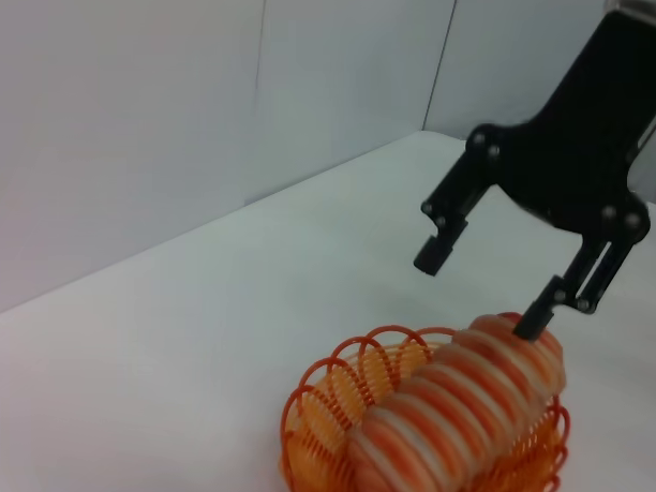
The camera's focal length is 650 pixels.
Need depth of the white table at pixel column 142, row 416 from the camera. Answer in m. 0.370
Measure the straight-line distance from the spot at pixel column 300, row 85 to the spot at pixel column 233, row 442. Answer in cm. 36.0
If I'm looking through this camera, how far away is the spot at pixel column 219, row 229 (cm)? 57.2
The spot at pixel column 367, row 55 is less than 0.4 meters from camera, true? nope
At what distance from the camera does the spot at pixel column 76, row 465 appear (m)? 0.334
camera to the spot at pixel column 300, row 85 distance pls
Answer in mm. 611
